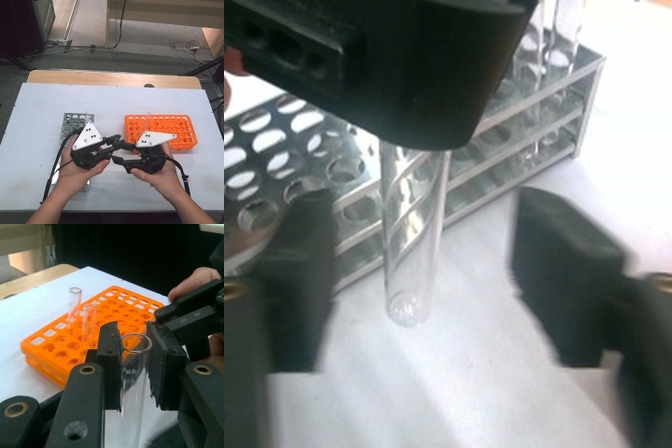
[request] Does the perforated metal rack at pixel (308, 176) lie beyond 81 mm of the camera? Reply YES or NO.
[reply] YES
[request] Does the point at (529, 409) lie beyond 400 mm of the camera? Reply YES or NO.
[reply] NO
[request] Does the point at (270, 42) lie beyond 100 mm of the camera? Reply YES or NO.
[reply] NO
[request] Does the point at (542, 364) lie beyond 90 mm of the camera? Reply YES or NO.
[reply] YES
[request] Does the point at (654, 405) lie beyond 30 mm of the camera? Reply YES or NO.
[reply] YES
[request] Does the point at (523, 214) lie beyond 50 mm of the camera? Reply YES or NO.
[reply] YES
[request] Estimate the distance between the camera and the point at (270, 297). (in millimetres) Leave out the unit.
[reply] 72
